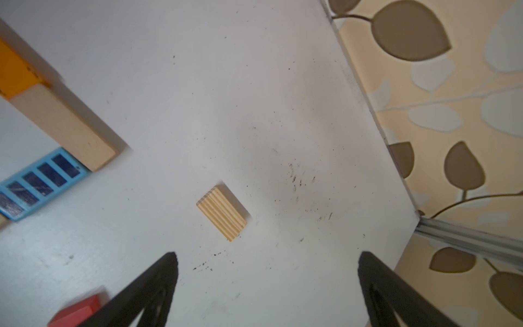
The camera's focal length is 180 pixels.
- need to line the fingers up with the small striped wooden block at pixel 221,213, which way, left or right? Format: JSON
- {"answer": "left"}
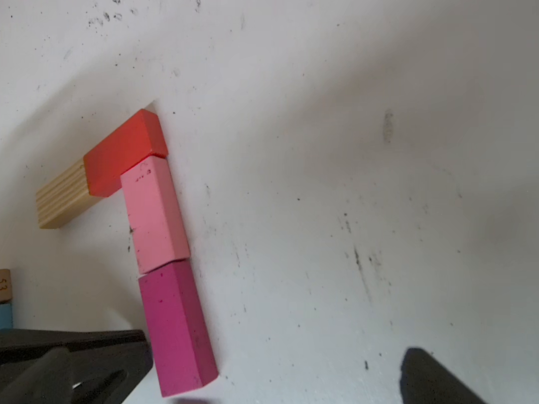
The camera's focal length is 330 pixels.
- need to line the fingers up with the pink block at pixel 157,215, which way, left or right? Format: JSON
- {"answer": "left"}
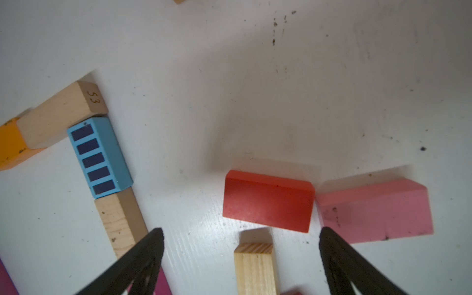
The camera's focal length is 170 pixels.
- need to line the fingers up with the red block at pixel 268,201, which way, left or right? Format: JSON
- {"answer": "right"}
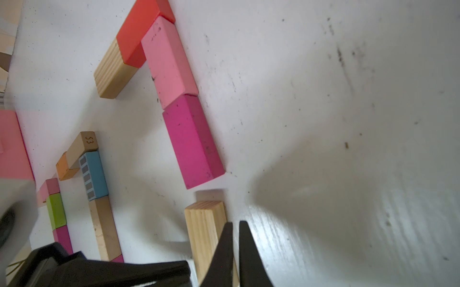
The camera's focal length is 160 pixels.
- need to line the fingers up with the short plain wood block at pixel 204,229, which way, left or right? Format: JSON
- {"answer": "left"}
